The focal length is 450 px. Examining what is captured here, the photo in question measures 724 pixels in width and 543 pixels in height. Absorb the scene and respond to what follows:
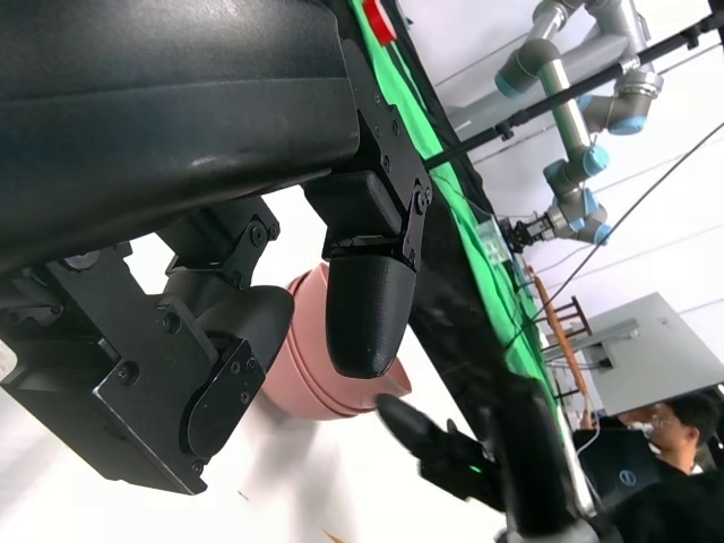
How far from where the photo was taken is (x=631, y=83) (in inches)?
65.54

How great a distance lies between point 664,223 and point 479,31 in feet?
4.065

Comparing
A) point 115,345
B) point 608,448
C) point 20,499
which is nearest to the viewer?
point 115,345

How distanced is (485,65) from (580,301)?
1.242m

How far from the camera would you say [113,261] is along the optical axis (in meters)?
0.079

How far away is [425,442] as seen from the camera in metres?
0.280

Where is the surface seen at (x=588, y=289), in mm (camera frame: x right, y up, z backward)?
(1102, -88, -2231)

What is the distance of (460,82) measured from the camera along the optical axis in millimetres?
2105

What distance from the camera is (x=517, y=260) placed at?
1.654 m

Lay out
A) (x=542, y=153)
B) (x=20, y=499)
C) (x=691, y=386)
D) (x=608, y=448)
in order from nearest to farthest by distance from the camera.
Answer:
(x=20, y=499), (x=691, y=386), (x=608, y=448), (x=542, y=153)

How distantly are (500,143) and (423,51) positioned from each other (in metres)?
0.592

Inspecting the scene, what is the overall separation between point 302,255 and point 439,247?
591mm

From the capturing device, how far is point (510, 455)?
243mm

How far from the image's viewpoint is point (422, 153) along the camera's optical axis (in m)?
1.044

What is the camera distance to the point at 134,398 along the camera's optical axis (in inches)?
3.25

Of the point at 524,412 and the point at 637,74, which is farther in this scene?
the point at 637,74

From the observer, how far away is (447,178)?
110.6 centimetres

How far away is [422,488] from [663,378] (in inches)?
48.78

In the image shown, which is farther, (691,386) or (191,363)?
(691,386)

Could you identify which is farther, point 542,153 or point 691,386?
point 542,153

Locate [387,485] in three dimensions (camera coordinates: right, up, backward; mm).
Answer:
(20, -219, -455)

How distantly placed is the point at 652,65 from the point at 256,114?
2.168 m

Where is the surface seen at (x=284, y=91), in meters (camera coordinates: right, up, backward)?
(-0.015, 0.032, -0.080)
